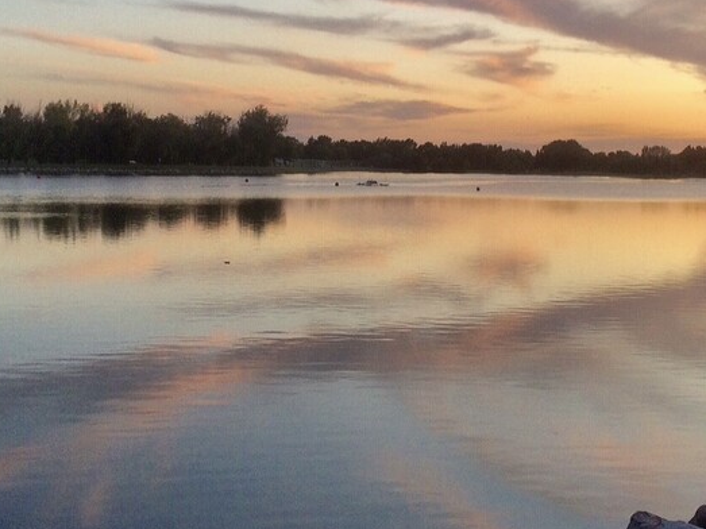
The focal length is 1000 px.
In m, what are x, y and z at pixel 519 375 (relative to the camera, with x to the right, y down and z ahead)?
(2.35, 1.57, 14.06)

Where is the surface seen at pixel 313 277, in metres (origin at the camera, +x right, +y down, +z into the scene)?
(-0.97, 0.31, 25.50)

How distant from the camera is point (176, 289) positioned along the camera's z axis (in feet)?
74.8

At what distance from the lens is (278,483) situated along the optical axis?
9341mm

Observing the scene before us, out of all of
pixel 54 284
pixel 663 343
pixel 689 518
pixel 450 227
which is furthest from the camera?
pixel 450 227

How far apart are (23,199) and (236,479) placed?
6321 cm

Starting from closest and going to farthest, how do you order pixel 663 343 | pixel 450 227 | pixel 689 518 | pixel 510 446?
pixel 689 518, pixel 510 446, pixel 663 343, pixel 450 227

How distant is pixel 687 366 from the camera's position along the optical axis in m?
15.0

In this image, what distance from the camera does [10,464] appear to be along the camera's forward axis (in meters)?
9.87

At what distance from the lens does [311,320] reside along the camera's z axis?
18.7 metres

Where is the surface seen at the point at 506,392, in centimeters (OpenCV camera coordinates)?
(202, 167, 1307)

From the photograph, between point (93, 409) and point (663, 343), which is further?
point (663, 343)

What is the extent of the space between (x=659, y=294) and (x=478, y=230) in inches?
817

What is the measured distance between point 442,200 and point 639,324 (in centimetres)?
5686

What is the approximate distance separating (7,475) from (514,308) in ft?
42.4

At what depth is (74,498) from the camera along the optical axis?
891cm

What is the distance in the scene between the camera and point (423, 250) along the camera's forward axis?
33857 millimetres

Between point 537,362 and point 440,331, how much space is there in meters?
2.98

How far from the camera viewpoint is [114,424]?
1135 cm

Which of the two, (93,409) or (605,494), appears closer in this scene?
(605,494)

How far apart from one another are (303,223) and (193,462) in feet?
122

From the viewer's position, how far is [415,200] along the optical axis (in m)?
75.1

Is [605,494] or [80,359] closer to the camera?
[605,494]
